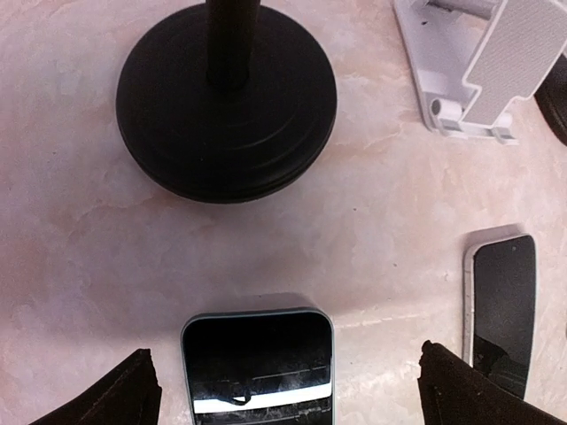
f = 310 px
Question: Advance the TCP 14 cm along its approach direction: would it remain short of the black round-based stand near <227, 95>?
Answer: No.

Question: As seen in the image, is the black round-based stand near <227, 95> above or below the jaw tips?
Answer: Above.

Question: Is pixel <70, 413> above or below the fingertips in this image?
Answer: Below.

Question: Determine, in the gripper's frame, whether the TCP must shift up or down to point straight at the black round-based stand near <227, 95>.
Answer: Up.

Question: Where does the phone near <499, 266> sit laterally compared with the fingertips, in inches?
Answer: Right 5.3 in.

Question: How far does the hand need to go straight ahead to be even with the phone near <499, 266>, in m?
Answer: 0.069 m.

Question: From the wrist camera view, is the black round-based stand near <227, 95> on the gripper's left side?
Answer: Yes.

